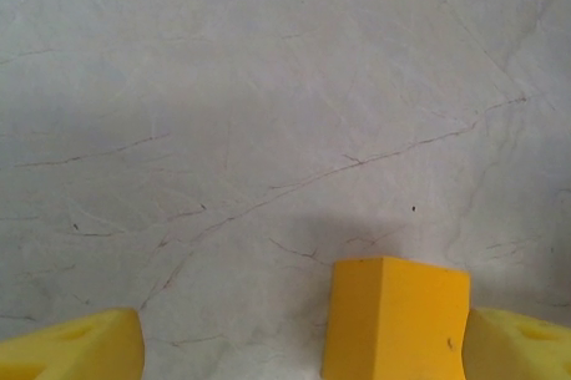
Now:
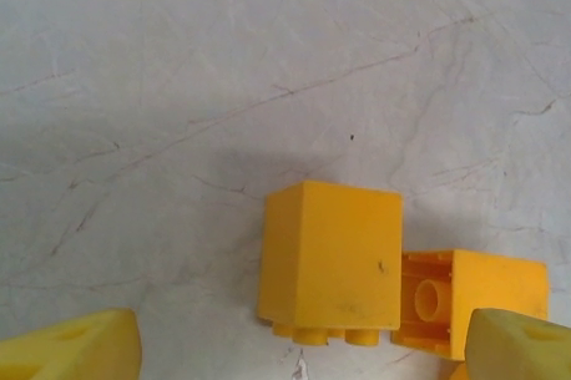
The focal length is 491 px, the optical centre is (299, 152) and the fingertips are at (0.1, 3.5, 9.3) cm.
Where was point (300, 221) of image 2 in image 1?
[379, 295]
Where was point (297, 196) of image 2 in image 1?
[375, 271]
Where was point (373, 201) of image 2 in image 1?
[443, 279]
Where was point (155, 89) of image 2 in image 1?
[239, 154]
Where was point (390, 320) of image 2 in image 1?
out of view
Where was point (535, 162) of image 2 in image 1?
out of view
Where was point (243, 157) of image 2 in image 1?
[315, 223]
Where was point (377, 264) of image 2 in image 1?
[446, 341]
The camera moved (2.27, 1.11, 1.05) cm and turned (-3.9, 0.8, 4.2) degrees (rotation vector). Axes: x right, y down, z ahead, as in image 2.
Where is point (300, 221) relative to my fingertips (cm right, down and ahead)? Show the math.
In image 1: (379, 295)
Lens distortion: small
With the camera's turn undone = (379, 295) rotated by (3.9, -0.8, -4.2) degrees = (380, 253)
Disparity in x = 380 - 300 = 80 px
Pixels from centre = 380 - 299 = 81 px
Depth = (focal length * move right - pixels from centre * move ahead) / disparity = (491 * 2.27 - 81 * 1.05) / 80 = (1114.57 - 85.05) / 80 = 1029.52 / 80 = 12.9 cm
Right of the camera = (x - centre x) * depth / focal length = (300 - 299) * 12.9 / 491 = 0.0 cm
Down from the camera = (y - centre y) * depth / focal length = (221 - 152) * 12.9 / 491 = 1.8 cm
Offset = (right, down, depth) - fingertips = (0.0, 1.8, 12.9) - (0.1, 3.5, 9.3) = (-0.1, -1.7, 3.6) cm
Would closing now pinch that exact spot? no
